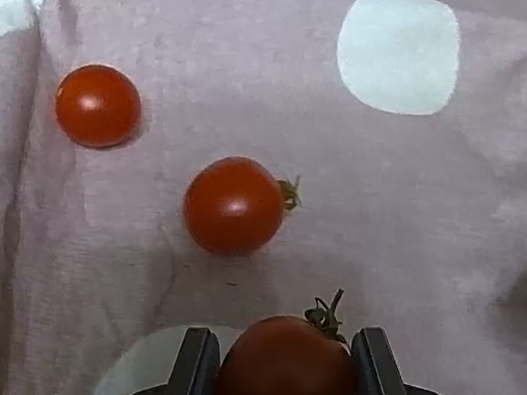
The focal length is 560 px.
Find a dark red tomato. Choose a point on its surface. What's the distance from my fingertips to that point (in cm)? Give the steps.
Where the fingertips would meet: at (285, 344), depth ≈ 13.1 cm
Dark red tomato: at (96, 105), depth ≈ 17.6 cm
Ahead = object depth - fingertip depth = 17.6 - 13.1 = 4.5 cm
Right of the fingertips ≈ -6.3 cm
Down from the fingertips ≈ -6.6 cm
Total distance = sqrt(ahead^2 + right^2 + down^2) = sqrt(4.5^2 + (-6.3)^2 + (-6.6)^2) = 10.2 cm
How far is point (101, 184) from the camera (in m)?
0.181
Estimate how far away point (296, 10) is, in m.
0.235
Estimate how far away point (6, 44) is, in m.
0.168
